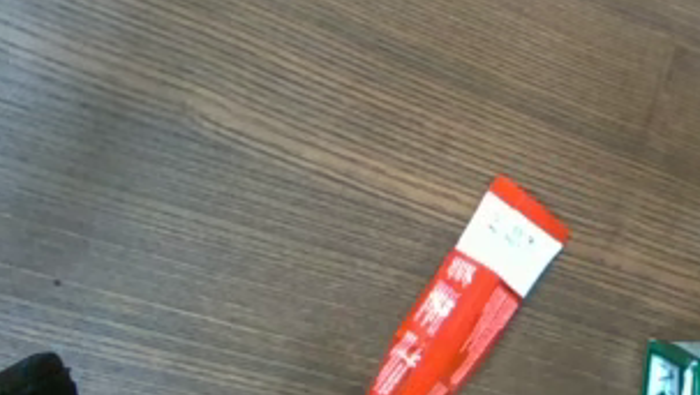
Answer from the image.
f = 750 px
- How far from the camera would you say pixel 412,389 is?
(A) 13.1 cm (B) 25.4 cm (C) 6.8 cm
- (B)
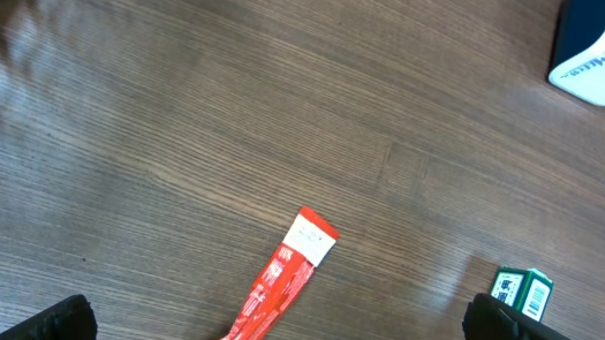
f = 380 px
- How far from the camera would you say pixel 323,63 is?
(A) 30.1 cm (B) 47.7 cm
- (A)
